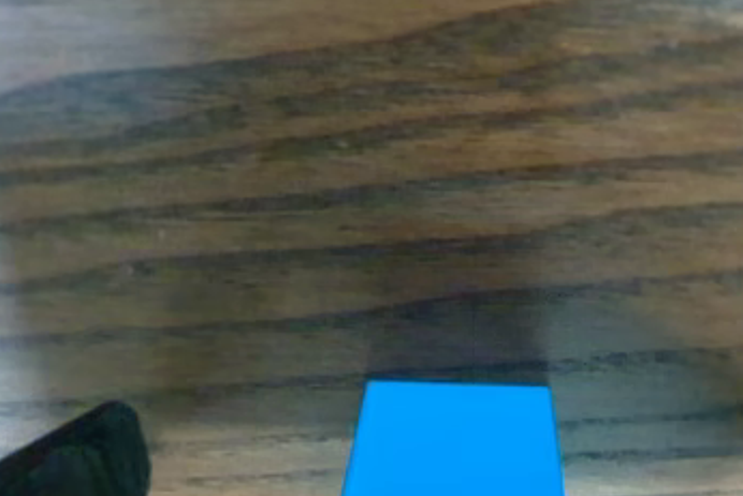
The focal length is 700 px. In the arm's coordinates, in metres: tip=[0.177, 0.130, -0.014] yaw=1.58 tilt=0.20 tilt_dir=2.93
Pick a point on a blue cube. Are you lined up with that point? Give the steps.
Blue cube: at (452, 494)
Going straight down, the gripper lands at: (465, 438)
Error right in the picture ~ -0.001 m
Error up in the picture ~ 0.006 m (measured parallel to the ground, though from here the point appears below the landing spot)
Picture right, in the arm's axes = (cos(yaw), sin(yaw)) = (cos(1.58), sin(1.58)) = (-0.009, 1.000)
Picture up, in the arm's axes = (-sin(yaw), cos(yaw)) = (-1.000, -0.009)
Move = error right * picture right + error up * picture up = -0.001 * (-0.009, 1.000) + 0.006 * (-1.000, -0.009) = (-0.006, -0.001) m
Goal = tip + move = (0.177, 0.130) + (-0.006, -0.001) = (0.171, 0.129) m
Length of the move = sqrt((-0.006)**2 + (-0.001)**2) = 0.006 m
Lined up (within 0.02 m)? 0.006 < 0.02, so yes
